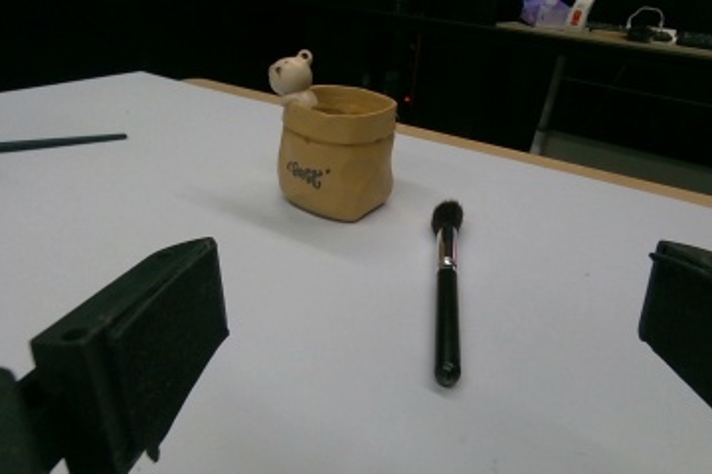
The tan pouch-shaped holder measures 3.0 in across.
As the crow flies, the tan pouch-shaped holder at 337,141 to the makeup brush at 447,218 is 3.5 in.
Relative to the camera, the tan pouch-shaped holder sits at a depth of 10.7 in.
